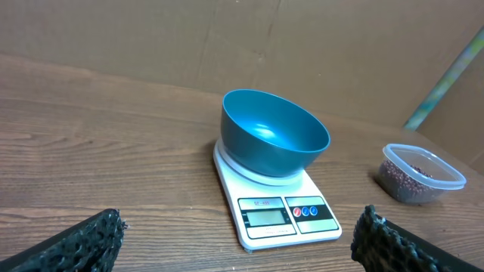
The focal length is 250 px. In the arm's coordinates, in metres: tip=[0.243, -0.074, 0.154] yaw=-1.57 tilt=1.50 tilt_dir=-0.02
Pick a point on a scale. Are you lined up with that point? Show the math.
Scale: at (283, 214)
Where the gripper would land if lowered straight down: below the image
Gap right in the image ~ 0.105 m
Gap up in the image ~ 0.158 m
Image right, in the arm's axes = (cos(yaw), sin(yaw)) = (cos(-1.57), sin(-1.57)) = (0.001, -1.000)
Image up, in the arm's axes = (-sin(yaw), cos(yaw)) = (1.000, 0.001)
Move = gap right * image right + gap up * image up = 0.105 * (0.001, -1.000) + 0.158 * (1.000, 0.001) = (0.158, -0.105) m
Goal = tip + move = (0.243, -0.074) + (0.158, -0.105) = (0.401, -0.179) m
Length of the move = sqrt(0.158**2 + (-0.105)**2) = 0.190 m
Lined up (within 0.02 m)? 0.190 >= 0.02, so no
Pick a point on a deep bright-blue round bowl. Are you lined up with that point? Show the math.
Deep bright-blue round bowl: at (261, 120)
Where the gripper would land if lowered straight down: below the image
Gap right in the image ~ 0.069 m
Gap up in the image ~ 0.328 m
Image right, in the arm's axes = (cos(yaw), sin(yaw)) = (cos(-1.57), sin(-1.57)) = (0.001, -1.000)
Image up, in the arm's axes = (-sin(yaw), cos(yaw)) = (1.000, 0.001)
Move = gap right * image right + gap up * image up = 0.069 * (0.001, -1.000) + 0.328 * (1.000, 0.001) = (0.328, -0.069) m
Goal = tip + move = (0.243, -0.074) + (0.328, -0.069) = (0.571, -0.143) m
Length of the move = sqrt(0.328**2 + (-0.069)**2) = 0.335 m
Lined up (within 0.02 m)? 0.335 >= 0.02, so no
